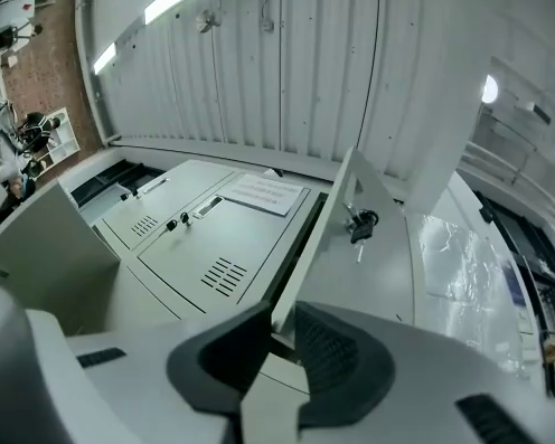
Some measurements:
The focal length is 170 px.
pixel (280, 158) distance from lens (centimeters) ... 156.5
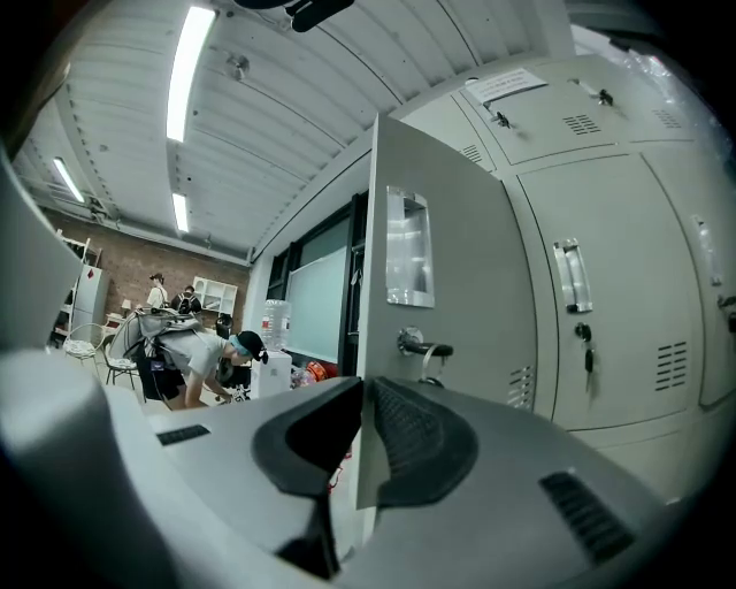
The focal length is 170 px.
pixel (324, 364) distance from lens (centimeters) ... 174.1
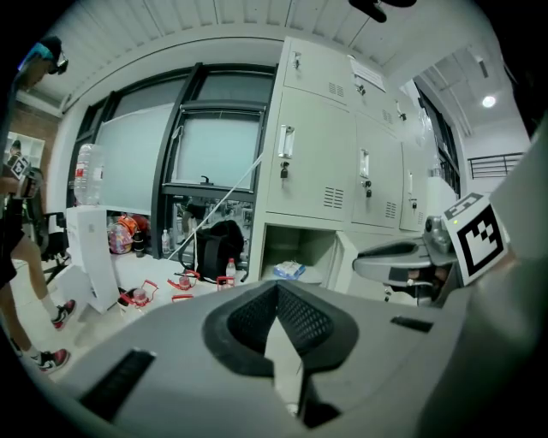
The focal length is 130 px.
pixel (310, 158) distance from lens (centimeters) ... 36.7
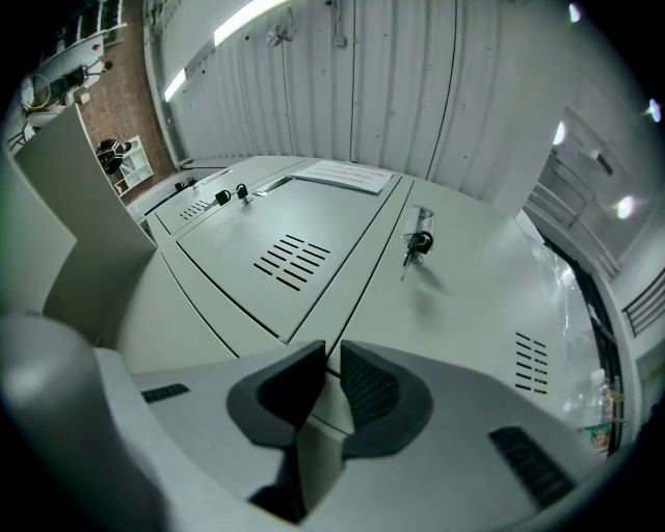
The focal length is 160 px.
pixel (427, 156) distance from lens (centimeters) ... 101.2
